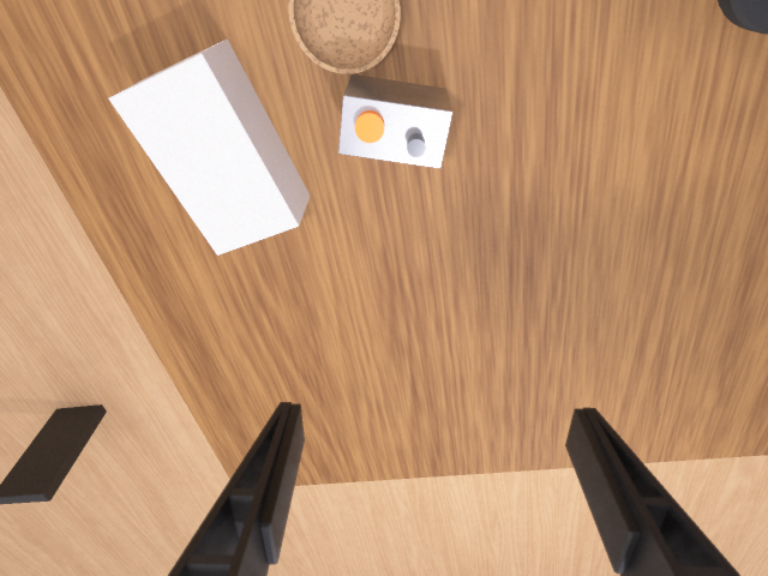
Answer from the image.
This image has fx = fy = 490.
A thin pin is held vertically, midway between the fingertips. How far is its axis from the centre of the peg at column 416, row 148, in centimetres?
2.6

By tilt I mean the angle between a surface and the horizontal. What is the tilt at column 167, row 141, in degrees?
0

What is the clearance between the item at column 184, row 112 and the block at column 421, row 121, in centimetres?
5.8

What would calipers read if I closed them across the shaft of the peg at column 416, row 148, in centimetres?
1.3

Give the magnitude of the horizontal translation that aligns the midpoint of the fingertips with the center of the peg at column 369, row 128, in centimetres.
3.4

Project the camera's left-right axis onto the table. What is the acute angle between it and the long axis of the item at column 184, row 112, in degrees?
68

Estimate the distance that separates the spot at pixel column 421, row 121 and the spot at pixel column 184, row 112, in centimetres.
17.0

